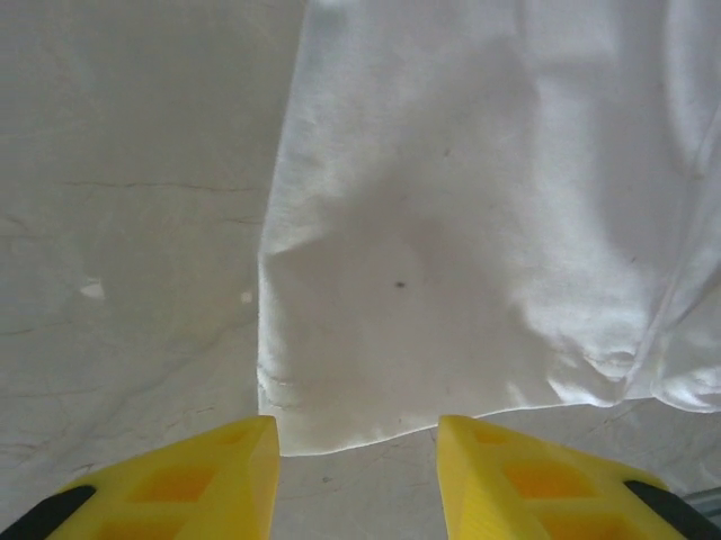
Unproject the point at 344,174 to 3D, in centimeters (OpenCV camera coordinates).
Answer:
(-0.2, -2.3, 10.7)

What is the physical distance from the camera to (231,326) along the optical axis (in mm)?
113

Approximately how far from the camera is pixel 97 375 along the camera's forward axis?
10.7 centimetres

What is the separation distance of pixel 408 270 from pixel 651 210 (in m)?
0.09

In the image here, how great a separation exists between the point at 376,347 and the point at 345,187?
0.05 m

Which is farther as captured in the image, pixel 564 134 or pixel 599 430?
pixel 599 430

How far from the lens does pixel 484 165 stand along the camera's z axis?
0.12 m

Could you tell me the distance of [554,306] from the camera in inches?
5.70

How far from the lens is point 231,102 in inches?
3.66

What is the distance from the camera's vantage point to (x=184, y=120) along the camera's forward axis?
0.09 metres

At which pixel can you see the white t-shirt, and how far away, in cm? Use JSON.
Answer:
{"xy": [473, 225], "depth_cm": 12.6}

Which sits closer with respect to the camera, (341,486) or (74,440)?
(74,440)

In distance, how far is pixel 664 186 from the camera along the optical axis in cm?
14.4

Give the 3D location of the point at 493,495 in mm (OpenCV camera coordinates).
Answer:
(19, 31, 61)

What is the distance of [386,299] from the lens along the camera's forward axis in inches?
4.92

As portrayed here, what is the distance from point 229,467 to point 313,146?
0.07m

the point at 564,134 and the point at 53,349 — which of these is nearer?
the point at 53,349

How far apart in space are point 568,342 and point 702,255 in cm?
5.8
